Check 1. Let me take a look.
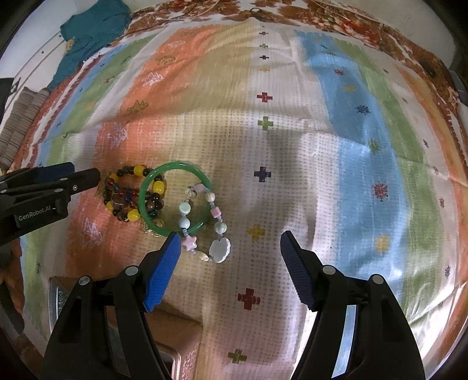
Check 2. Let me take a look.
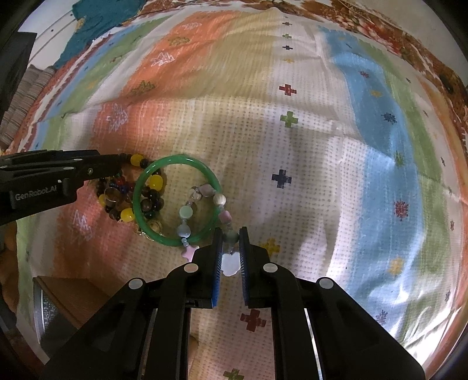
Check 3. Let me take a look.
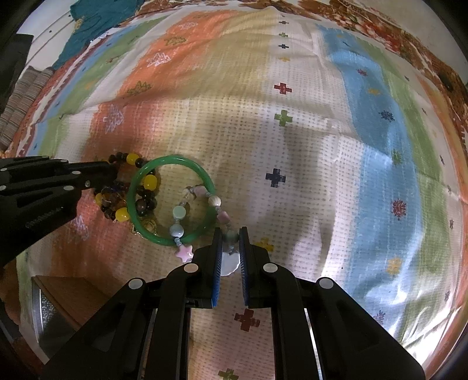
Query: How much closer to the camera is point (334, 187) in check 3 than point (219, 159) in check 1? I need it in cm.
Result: 4.8 cm
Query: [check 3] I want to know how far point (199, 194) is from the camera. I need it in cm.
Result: 14.2 cm
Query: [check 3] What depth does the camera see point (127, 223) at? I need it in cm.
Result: 14.1 cm
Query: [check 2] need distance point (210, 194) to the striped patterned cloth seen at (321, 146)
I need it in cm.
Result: 10.4 cm
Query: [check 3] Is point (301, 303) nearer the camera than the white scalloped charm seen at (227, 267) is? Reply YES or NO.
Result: YES
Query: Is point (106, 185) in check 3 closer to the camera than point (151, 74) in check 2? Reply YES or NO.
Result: YES
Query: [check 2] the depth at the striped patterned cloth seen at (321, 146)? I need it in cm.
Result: 14.1 cm
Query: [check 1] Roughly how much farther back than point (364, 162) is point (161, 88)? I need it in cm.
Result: 6.7 cm
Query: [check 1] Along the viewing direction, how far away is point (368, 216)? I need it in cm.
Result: 14.7 cm
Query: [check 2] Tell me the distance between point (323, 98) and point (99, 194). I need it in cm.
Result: 26.5 cm
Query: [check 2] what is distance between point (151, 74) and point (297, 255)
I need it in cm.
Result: 28.5 cm
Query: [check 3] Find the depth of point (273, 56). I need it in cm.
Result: 19.2 cm
